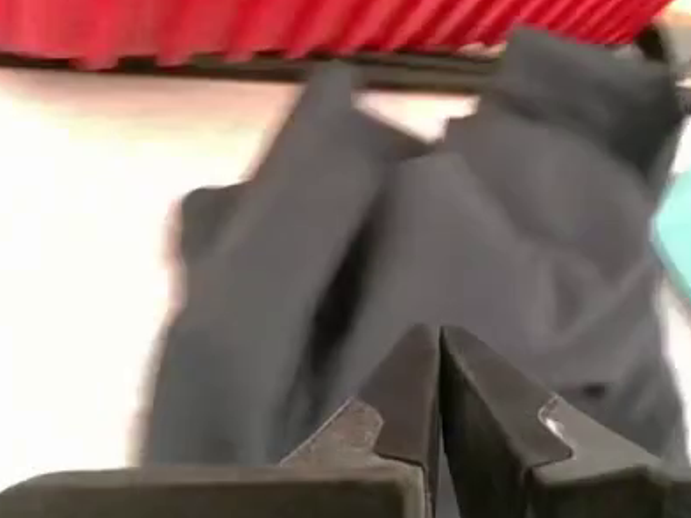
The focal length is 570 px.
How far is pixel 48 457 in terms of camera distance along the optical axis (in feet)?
0.667

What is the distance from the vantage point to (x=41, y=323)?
0.725ft

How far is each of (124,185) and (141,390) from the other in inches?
3.63

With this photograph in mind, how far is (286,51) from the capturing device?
11.20 inches

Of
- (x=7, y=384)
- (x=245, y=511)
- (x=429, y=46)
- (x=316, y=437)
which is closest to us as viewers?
(x=245, y=511)

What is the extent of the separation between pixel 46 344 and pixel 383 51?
218 mm

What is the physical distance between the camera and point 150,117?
280 mm

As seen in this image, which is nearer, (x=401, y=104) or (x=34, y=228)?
(x=34, y=228)

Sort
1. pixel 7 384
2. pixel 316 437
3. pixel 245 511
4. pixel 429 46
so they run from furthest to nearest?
pixel 429 46 → pixel 7 384 → pixel 316 437 → pixel 245 511

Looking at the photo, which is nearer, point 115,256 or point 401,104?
point 115,256

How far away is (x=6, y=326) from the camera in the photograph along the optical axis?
215 mm

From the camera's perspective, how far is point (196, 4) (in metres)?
0.221

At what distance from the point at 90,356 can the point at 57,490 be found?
0.205 m

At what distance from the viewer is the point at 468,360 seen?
8.6 centimetres

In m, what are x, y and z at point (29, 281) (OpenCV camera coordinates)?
(-0.120, 0.008, 0.225)

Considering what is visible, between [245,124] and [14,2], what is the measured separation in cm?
12.4

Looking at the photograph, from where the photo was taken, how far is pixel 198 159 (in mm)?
283

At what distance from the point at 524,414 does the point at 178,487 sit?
46 mm

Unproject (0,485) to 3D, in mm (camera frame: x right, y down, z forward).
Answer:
(-112, 74, 194)

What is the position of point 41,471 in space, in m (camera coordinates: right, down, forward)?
(-0.103, 0.072, 0.201)

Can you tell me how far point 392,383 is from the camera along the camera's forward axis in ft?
0.260

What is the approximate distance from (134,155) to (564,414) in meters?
0.244

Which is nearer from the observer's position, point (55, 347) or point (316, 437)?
point (316, 437)
